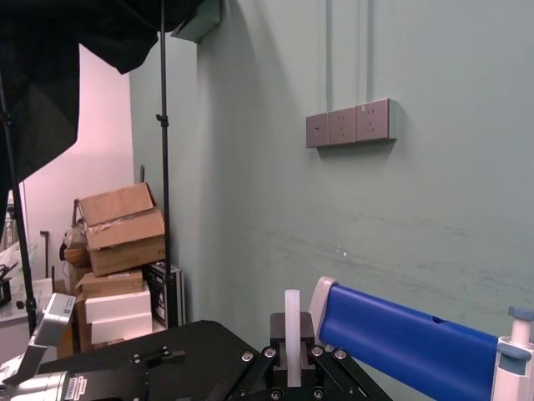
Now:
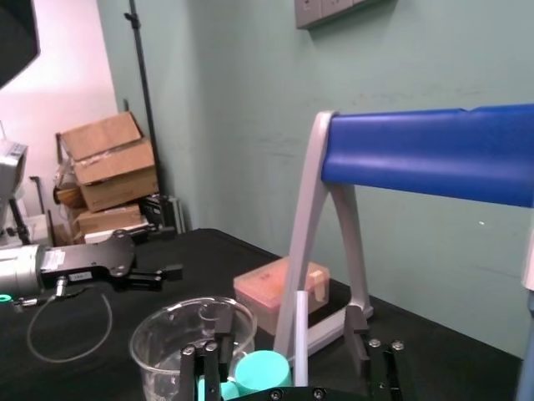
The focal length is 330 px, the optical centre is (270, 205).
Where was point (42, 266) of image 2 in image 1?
[66, 396]
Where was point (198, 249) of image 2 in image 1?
[201, 348]
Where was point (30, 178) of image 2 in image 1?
[40, 232]
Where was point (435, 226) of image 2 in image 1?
hidden
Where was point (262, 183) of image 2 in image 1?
[265, 272]
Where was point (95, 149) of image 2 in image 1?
[109, 216]
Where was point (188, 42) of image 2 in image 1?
[208, 132]
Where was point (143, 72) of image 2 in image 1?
[165, 161]
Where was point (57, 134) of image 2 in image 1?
[76, 200]
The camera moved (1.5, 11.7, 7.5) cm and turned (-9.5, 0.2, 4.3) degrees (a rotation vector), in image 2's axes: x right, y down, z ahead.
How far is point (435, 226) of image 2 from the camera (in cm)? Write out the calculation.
In image 1: hidden, so can't triangulate
Estimated depth ≈ 66.9 cm
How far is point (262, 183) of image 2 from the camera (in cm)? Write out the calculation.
In image 1: (265, 272)
Lens distortion: small
Corrected for the turn = (265, 272) rotated by (9.5, -0.2, -4.3) degrees = (267, 217)
Parallax in y = 217 - 183 = 34 px
Pixels from centre = 217 - 205 = 12 px
Depth = (focal length × move down - pixels from centre × move ahead) / parallax = (330 × 11.7 - 12 × 7.5) / 34 = (3861 - 90) / 34 = 3771 / 34 = 110.9 cm
